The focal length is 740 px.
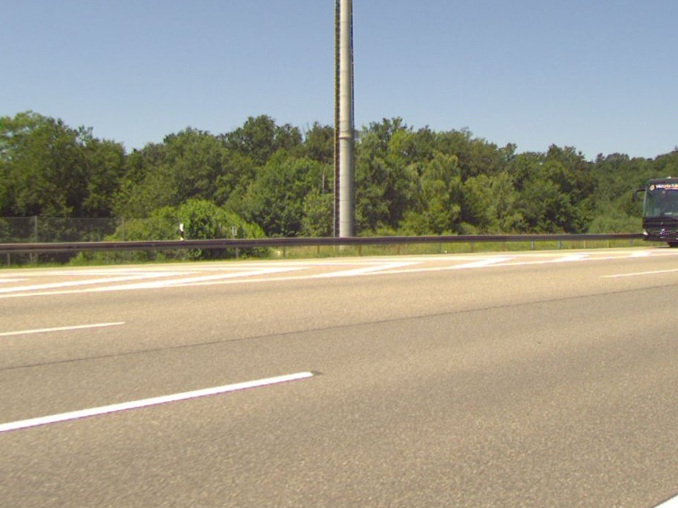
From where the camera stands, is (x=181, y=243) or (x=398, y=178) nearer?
(x=181, y=243)

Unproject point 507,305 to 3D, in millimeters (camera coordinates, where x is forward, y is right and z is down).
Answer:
(11617, 2608, 762)

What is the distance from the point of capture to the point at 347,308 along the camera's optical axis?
11.1 metres

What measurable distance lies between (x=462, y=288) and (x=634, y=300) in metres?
3.07

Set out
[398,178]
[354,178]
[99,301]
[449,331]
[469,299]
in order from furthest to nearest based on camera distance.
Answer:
[398,178] > [354,178] > [469,299] > [99,301] > [449,331]

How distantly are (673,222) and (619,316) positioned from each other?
95.0ft

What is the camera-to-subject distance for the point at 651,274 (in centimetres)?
1762

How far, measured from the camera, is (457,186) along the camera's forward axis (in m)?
79.8

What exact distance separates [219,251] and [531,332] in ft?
69.9

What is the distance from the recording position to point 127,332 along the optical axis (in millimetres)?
8747

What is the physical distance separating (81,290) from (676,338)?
9.49 meters

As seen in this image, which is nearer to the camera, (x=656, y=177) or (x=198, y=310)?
(x=198, y=310)

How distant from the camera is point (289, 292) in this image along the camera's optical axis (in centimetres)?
1311

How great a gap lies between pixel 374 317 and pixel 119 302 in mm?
4072

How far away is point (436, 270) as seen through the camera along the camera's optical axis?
61.1ft

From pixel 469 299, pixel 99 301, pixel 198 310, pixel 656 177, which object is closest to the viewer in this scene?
pixel 198 310

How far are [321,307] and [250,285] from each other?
3.26 meters

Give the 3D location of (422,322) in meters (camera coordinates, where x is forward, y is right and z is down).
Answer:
(9.84, 1.10, 0.86)

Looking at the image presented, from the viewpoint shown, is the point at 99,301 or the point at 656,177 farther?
the point at 656,177

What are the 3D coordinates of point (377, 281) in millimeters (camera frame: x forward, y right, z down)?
(15410, 784, 533)

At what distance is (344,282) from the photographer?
593 inches

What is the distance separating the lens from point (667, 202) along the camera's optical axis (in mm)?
38249

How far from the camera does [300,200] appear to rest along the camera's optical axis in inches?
2672
